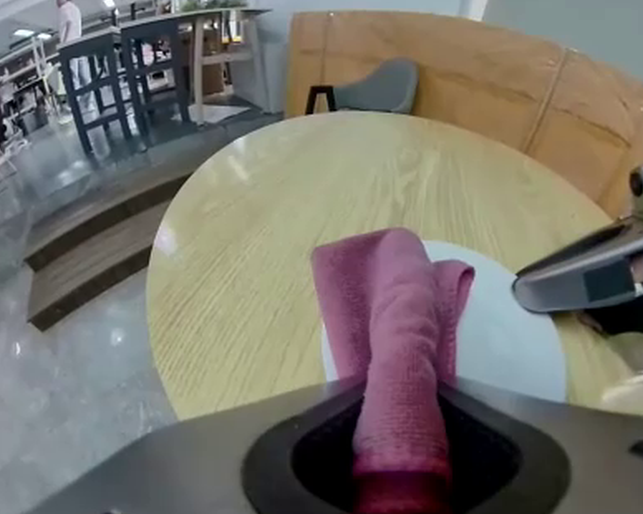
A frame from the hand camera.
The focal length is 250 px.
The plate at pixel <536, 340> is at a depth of 12.1 cm.
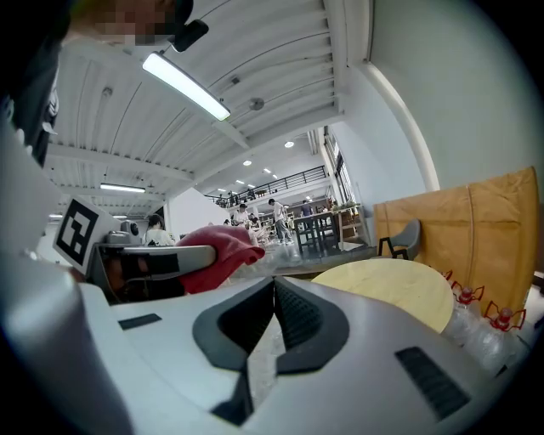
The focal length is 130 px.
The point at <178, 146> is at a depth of 201.7 cm.
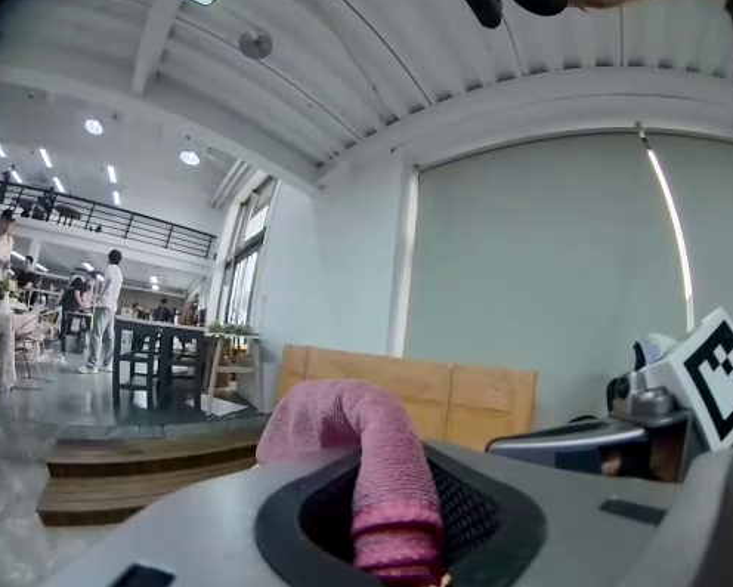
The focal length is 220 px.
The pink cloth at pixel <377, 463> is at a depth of 6.4 cm.
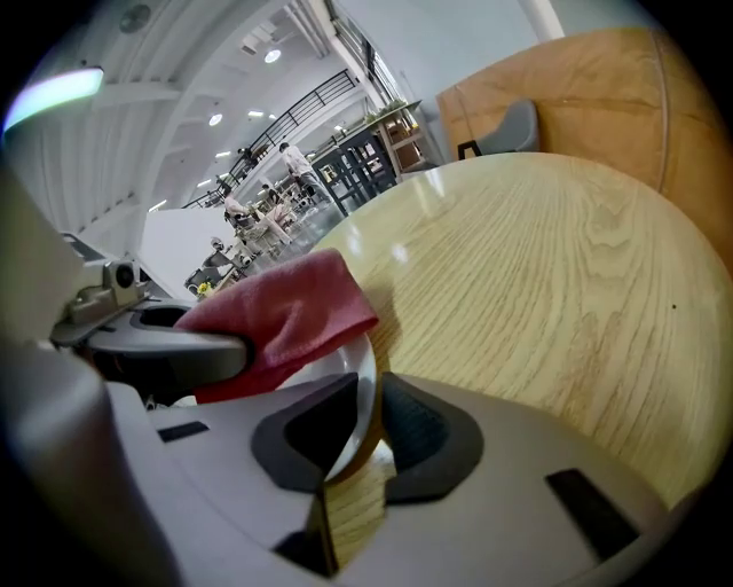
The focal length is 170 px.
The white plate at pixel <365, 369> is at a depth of 11.3 cm.
